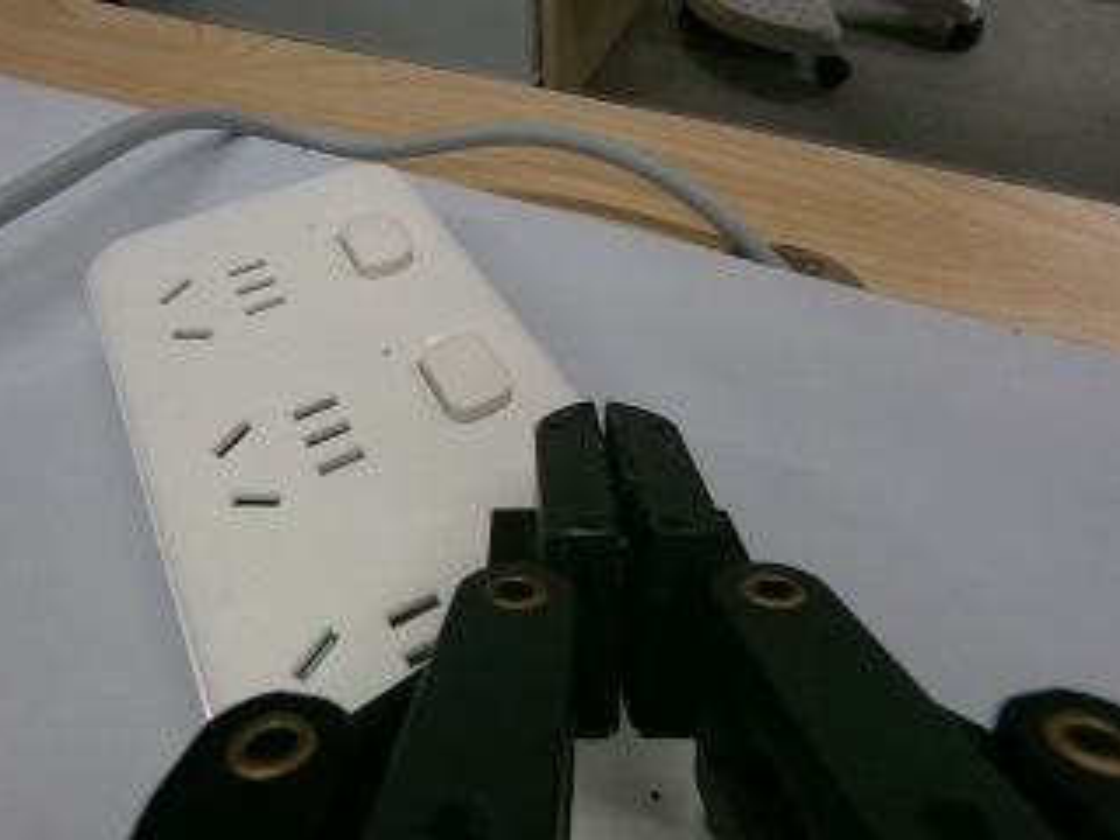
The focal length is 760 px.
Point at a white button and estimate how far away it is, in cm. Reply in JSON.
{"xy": [463, 383], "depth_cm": 12.9}
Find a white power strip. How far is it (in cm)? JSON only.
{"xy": [323, 460], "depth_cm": 12.2}
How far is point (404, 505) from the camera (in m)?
0.12
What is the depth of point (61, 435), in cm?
16.3
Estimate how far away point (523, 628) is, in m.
0.07
